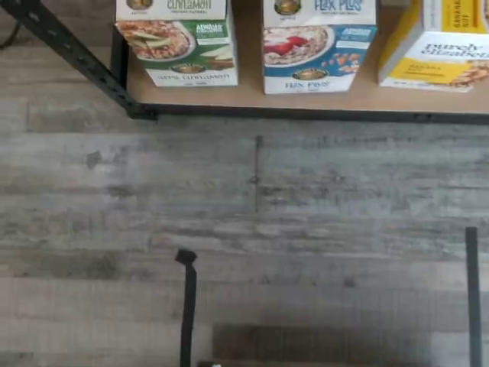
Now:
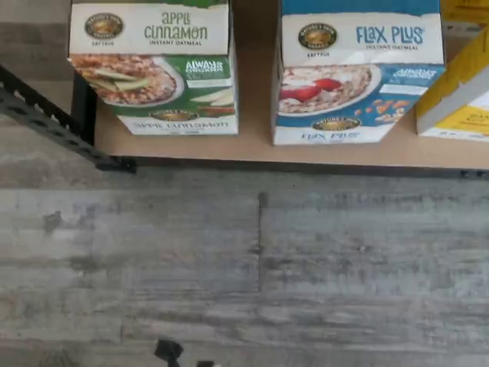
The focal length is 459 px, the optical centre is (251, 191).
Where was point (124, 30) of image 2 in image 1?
[154, 3]
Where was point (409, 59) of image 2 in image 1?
[351, 21]
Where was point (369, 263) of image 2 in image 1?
[342, 190]
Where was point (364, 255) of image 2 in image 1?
[339, 184]
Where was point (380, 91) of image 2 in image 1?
[336, 46]
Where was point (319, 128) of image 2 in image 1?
[297, 78]
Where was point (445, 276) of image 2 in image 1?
[402, 200]
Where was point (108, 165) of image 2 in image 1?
[136, 113]
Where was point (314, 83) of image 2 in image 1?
[287, 40]
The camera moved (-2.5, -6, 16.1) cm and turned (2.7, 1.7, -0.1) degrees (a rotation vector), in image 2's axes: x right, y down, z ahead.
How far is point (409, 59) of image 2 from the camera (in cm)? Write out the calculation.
In image 1: (351, 21)
Lens distortion: small
With the camera's turn undone = (351, 21) rotated by (-2.7, -1.7, 0.1) degrees = (336, 46)
Disparity in x = 336 - 409 = -73 px
Pixels from centre = 336 - 251 = 85 px
Depth = (focal length · move right - pixels from centre · move ahead) / disparity = (459 · (-2.5) - 85 · 16.1) / (-73) = (-1147.5 - 1368.5) / (-73) = -2516 / (-73) = 34.5 cm
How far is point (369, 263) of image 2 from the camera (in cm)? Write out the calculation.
In image 1: (342, 190)
Lens distortion: small
With the camera's turn undone = (342, 190) rotated by (-2.7, -1.7, 0.1) degrees = (328, 212)
Disparity in y = 212 - 263 = -51 px
Pixels from centre = 212 - 191 = 21 px
Depth = (focal length · move down - pixels from centre · move ahead) / disparity = (459 · (-6) - 21 · 16.1) / (-51) = (-2754 - 338.1) / (-51) = -3092.1 / (-51) = 60.6 cm
